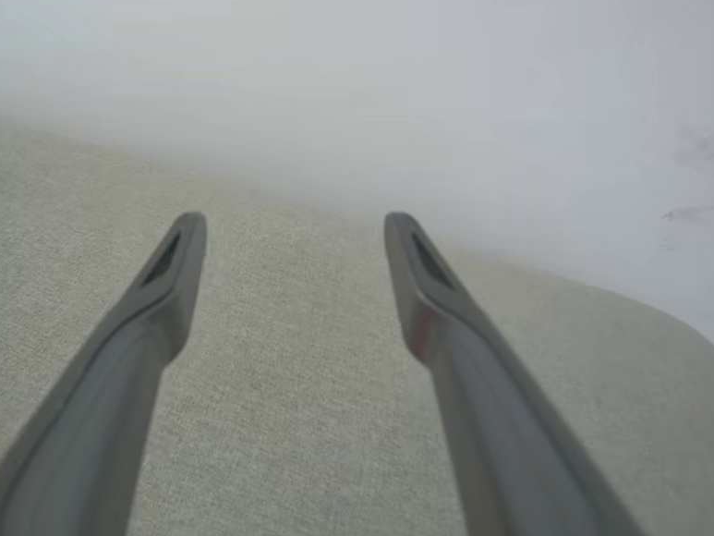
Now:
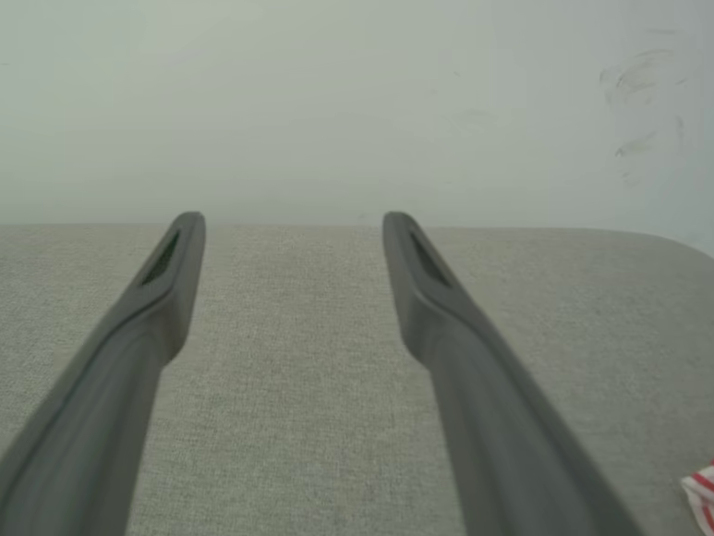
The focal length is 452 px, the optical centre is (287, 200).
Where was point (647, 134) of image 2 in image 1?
[705, 205]
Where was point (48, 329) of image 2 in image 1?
[37, 272]
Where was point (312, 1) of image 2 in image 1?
out of view
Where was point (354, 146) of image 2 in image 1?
[395, 134]
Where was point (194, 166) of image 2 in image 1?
[224, 111]
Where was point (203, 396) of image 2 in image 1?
[176, 395]
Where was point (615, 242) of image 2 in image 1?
[636, 320]
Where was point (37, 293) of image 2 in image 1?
[34, 225]
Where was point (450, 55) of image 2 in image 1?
[527, 67]
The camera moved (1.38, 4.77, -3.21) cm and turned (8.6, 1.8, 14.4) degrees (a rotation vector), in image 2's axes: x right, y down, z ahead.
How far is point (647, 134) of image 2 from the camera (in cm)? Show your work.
Match in image 1: (705, 205)
Lens distortion: too large to triangulate
Depth by eye ~ 56.9 cm
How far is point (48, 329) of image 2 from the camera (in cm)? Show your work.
Match in image 1: (37, 272)
Lens distortion: small
Without the rotation = (37, 272) rotated by (-8.6, -1.8, -14.4) degrees = (42, 412)
Shift in y = 412 - 329 = 83 px
Pixels from centre = 412 - 200 = 212 px
Depth = (focal length * move down - pixels from centre * move ahead) / shift = (452 * 4.77 - 212 * (-3.21)) / 83 = (2156.04 - (-680.52)) / 83 = 2836.56 / 83 = 34.2 cm
